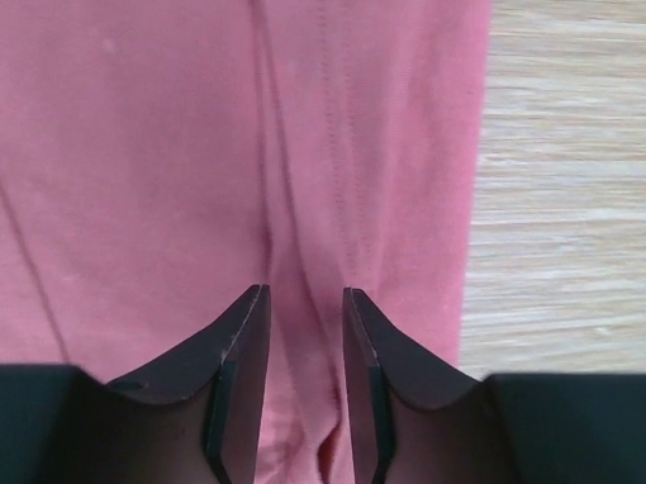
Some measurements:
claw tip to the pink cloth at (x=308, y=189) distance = 0.036 m.
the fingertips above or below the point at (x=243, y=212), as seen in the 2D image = Below.
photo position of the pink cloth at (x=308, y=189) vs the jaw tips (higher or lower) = Higher.
